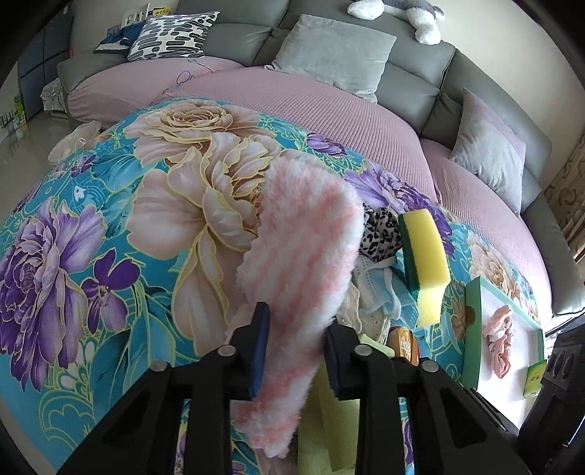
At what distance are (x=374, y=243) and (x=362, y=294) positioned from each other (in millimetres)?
45

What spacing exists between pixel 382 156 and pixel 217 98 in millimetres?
359

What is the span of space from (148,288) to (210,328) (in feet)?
0.20

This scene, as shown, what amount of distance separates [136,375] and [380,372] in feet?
0.53

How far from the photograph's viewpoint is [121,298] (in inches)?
5.55

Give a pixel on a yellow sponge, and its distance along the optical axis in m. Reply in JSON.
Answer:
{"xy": [424, 263], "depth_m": 0.135}

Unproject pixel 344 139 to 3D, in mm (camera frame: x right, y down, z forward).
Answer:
(100, -211, 379)

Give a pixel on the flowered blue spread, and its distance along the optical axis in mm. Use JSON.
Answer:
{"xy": [109, 219], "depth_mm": 174}

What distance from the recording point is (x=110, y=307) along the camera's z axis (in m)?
0.13

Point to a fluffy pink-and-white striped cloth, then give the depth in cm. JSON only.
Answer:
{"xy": [303, 240], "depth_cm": 12.2}

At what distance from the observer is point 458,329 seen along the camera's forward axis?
206mm

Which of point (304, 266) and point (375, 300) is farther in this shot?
point (375, 300)

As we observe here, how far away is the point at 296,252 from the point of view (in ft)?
0.40

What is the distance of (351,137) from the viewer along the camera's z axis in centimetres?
39.0

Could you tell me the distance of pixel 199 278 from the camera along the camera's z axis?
17.4 cm

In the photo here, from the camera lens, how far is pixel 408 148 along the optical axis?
17.96 inches

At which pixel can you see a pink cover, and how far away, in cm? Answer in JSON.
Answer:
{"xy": [311, 102], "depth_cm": 44.3}

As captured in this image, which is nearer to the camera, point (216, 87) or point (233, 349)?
point (233, 349)

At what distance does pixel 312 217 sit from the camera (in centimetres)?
12.4

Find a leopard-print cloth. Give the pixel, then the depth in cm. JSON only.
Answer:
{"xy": [378, 234], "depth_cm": 16.6}

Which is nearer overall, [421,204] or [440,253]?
[440,253]

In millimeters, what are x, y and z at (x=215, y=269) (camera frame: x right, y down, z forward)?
(-64, 15, 182)

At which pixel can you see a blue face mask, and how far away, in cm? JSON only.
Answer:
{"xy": [376, 288], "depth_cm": 14.4}
